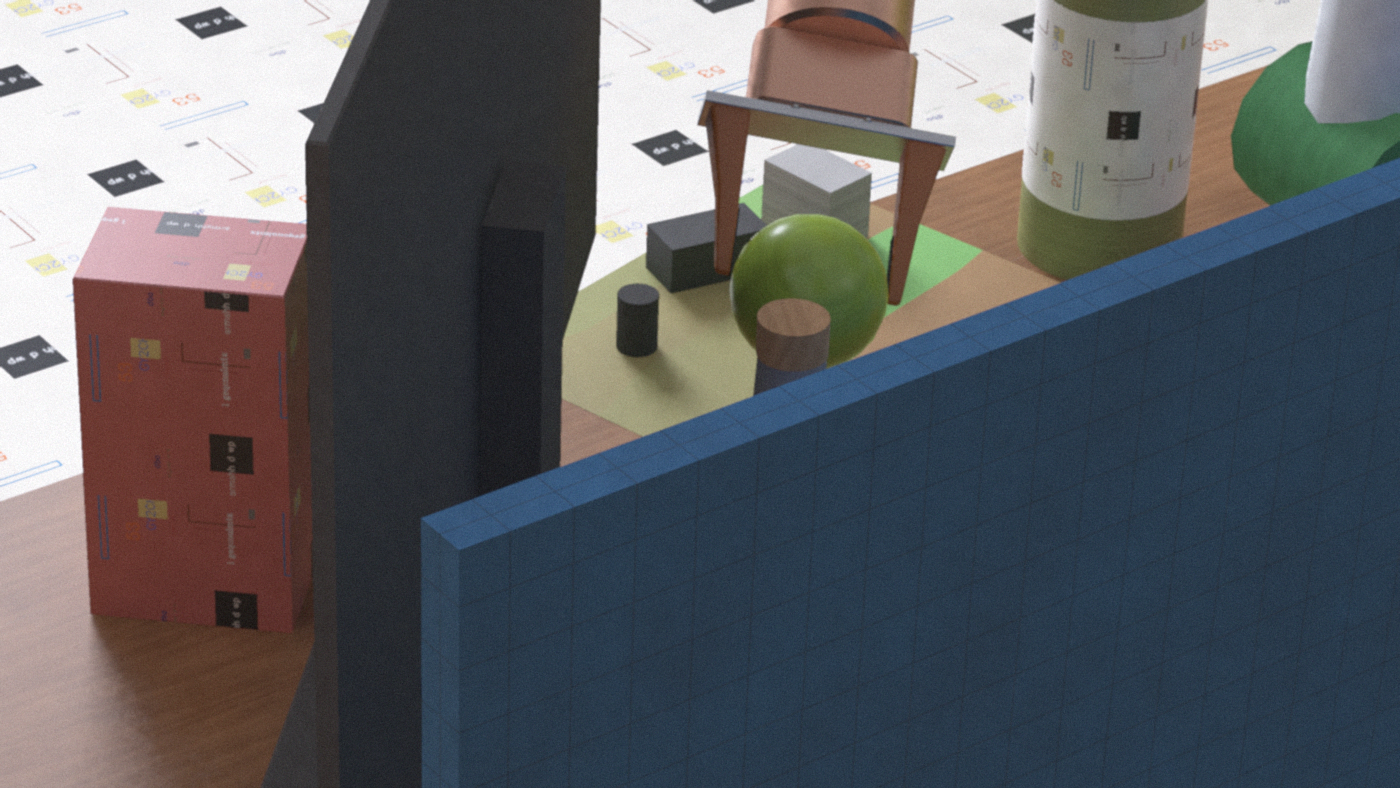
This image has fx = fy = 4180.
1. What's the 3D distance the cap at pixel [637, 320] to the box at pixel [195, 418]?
0.33 meters.
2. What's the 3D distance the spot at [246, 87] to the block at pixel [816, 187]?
2.17 meters.
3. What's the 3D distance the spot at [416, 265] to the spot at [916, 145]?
0.43 meters.
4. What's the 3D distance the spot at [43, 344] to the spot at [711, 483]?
2.67 meters.
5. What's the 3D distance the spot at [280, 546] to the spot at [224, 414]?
0.07 meters.
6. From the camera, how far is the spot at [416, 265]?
1.54 meters.
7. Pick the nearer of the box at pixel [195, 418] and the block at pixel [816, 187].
The box.
